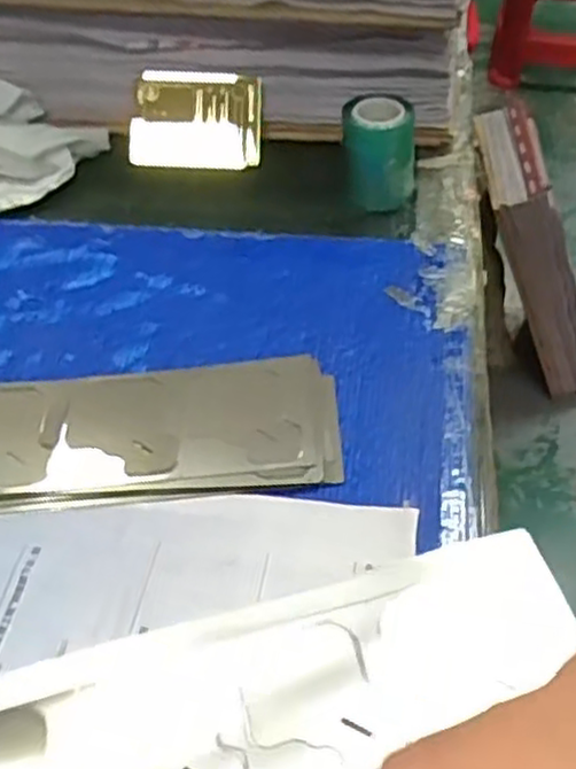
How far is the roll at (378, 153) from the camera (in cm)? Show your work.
Endpoints: (378, 94), (378, 212)
Actual size: about 8.3 cm
Apparent size = 212 - 94 = 118 px
Focal length: about 800 px
Depth = focal length * actual size / apparent size = 800 * 8.3 / 118 = 56.3 cm
